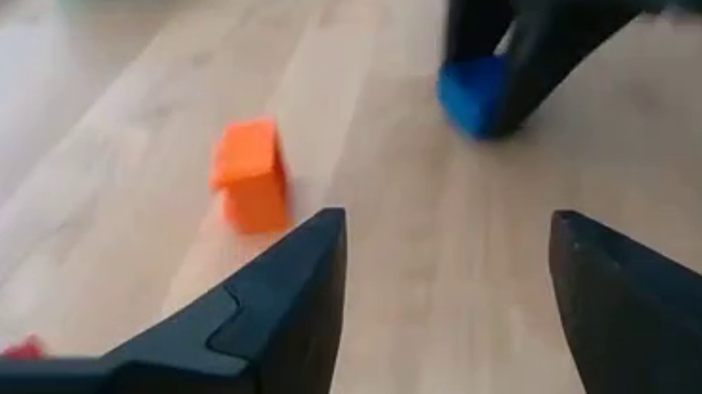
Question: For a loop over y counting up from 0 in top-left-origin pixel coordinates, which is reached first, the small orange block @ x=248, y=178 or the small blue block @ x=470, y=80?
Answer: the small blue block

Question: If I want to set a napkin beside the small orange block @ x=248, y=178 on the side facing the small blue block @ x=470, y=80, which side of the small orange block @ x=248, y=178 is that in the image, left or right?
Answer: right

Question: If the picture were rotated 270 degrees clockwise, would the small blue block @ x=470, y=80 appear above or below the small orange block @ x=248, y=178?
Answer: above

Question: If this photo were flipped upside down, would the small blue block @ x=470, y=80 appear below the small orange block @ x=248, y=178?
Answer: yes

